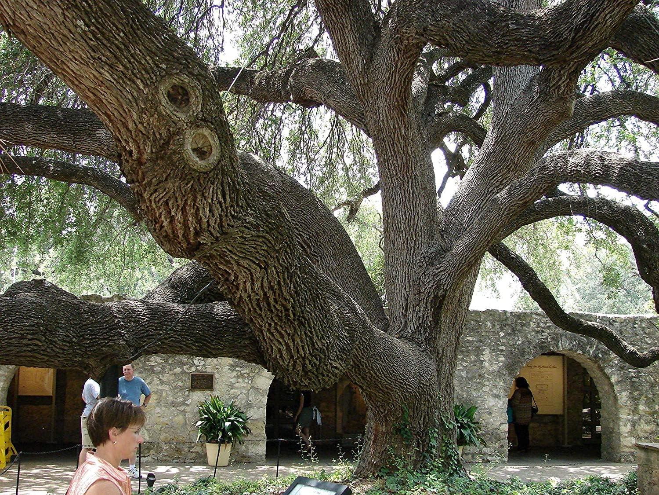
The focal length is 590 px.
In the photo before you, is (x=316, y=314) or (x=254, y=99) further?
(x=254, y=99)

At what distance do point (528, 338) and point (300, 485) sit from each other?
7.67 metres

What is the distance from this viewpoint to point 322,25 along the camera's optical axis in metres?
7.98

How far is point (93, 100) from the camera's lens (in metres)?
2.58

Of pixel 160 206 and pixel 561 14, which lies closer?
pixel 160 206

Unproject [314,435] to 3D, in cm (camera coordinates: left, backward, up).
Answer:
(31, -1231, -392)

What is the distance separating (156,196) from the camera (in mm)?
2838

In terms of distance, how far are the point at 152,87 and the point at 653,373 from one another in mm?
10592

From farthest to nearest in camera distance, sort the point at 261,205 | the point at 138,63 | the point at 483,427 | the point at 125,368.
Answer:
1. the point at 483,427
2. the point at 125,368
3. the point at 261,205
4. the point at 138,63

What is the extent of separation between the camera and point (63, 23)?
2.35 meters

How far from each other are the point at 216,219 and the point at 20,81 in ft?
14.7

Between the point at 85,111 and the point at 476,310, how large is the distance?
731 cm

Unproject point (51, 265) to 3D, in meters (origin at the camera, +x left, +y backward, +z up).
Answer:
(5.51, -11.66, -0.36)

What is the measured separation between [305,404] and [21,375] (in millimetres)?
6125

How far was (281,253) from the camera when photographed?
3420 mm

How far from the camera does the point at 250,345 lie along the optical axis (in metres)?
4.33

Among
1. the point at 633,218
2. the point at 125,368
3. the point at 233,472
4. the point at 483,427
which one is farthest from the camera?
the point at 483,427

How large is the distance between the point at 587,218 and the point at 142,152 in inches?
223

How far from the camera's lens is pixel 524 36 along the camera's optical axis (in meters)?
4.17

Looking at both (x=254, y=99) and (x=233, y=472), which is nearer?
(x=254, y=99)

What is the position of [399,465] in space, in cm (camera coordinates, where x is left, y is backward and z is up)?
(-61, -514, -190)

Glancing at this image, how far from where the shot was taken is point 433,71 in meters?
7.97

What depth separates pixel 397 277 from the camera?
5727mm
